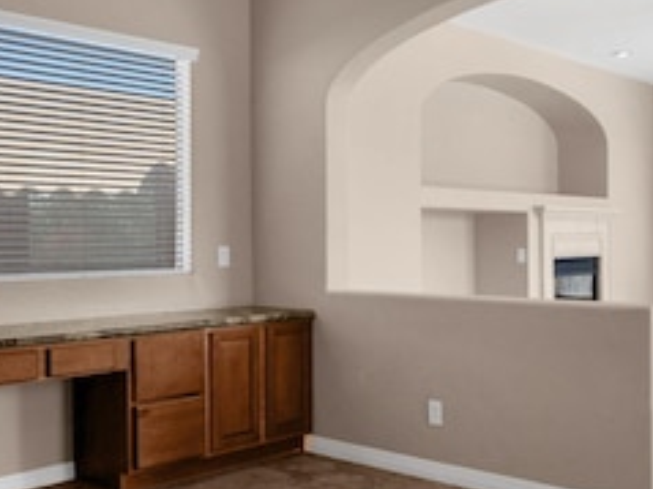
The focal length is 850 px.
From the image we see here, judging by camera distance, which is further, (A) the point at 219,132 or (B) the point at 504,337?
(A) the point at 219,132

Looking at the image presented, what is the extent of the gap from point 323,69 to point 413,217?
4.66 feet

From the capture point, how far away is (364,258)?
17.4 feet

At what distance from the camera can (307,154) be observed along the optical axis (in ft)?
16.6

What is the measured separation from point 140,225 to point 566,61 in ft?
15.5

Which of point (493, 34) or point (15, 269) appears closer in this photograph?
point (15, 269)

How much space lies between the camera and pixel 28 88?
4.50 meters

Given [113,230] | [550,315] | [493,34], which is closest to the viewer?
[550,315]

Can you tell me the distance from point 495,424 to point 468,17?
356cm

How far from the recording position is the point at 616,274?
8597 mm

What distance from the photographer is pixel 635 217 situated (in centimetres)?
887

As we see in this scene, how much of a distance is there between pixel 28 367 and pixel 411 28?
8.21 feet

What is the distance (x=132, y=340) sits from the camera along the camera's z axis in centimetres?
422

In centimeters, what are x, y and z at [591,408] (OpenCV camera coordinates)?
(120, 74, 371)

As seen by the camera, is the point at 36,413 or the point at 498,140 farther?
the point at 498,140

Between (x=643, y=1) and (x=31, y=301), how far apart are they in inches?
178

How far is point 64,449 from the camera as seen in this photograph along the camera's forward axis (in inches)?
182

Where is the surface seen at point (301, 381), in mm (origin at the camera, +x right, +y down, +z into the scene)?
(-122, 792, 4973)

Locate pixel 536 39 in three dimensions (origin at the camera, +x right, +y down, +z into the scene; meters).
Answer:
(1.83, -1.76, 7.17)

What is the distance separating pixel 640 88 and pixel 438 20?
17.6 ft

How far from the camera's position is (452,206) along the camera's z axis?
22.1ft

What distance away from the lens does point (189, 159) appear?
5.09 m

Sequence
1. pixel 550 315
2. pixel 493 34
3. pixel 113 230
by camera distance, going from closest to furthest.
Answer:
pixel 550 315
pixel 113 230
pixel 493 34
